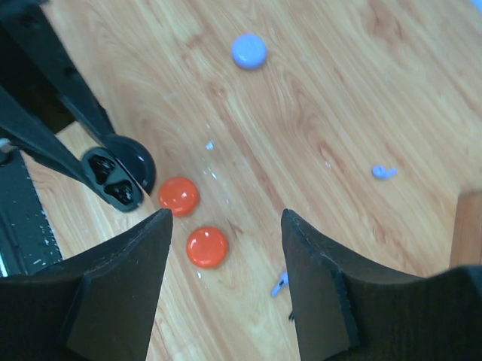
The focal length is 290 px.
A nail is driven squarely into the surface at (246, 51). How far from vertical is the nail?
Around 3°.

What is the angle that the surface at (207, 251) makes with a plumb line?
Around 90°.

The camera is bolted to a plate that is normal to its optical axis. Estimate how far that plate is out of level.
Around 14°.

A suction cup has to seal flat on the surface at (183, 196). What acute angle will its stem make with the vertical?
Around 5°.

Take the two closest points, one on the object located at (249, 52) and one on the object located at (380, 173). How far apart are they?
Around 21 cm.

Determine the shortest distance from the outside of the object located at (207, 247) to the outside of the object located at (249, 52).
Around 22 cm.

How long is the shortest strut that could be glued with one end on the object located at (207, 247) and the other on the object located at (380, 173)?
Around 21 cm.

